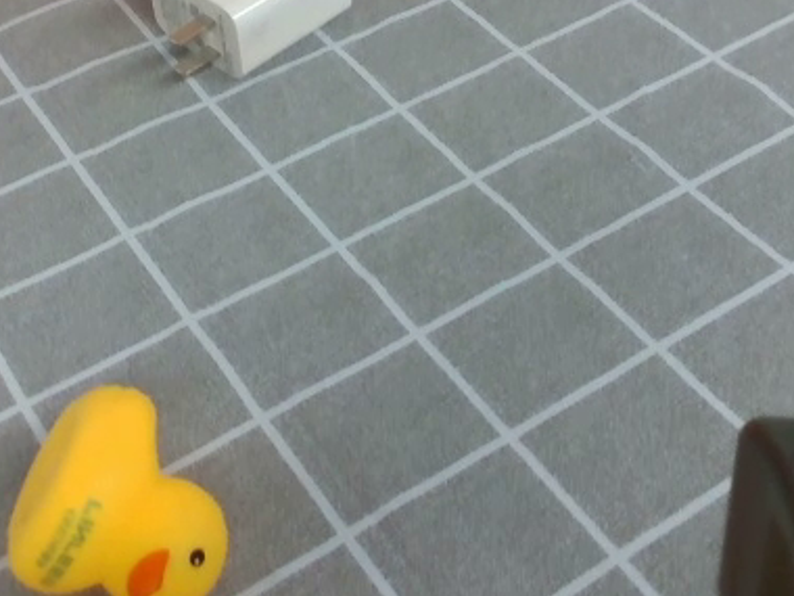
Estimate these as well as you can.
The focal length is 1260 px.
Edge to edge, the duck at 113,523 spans 0.04 meters.
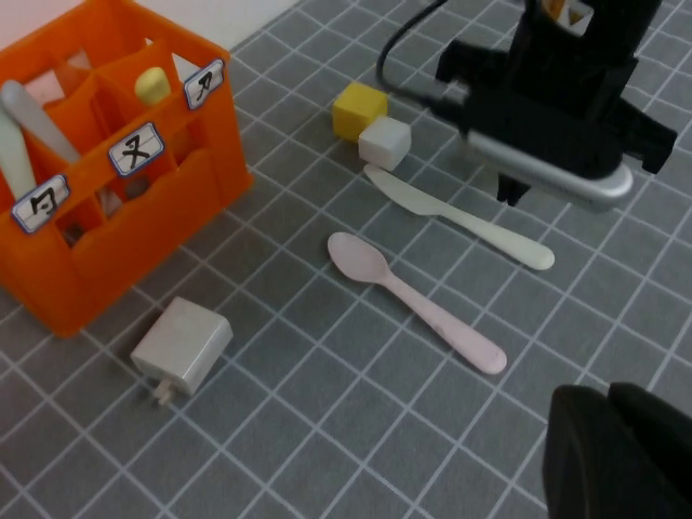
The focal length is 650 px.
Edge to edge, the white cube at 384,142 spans 0.04 meters.
